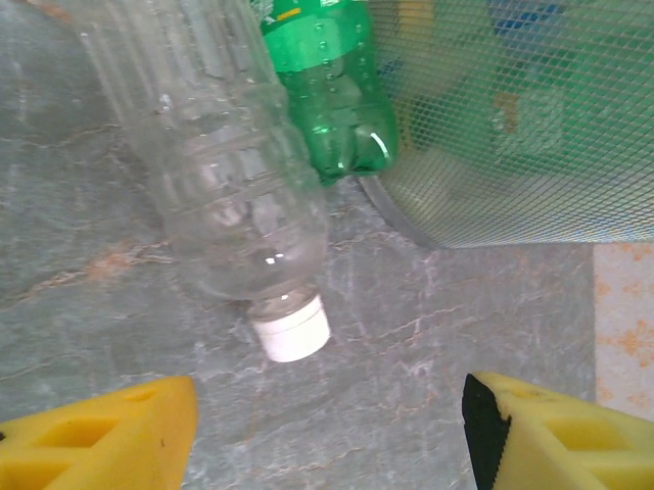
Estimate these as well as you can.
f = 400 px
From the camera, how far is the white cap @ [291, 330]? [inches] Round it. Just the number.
6
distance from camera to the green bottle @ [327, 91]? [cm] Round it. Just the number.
18
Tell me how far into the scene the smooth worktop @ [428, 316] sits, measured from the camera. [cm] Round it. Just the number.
29
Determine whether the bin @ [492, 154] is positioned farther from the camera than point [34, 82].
Yep.
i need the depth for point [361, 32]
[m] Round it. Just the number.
0.18
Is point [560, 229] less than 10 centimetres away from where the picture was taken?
Nope.
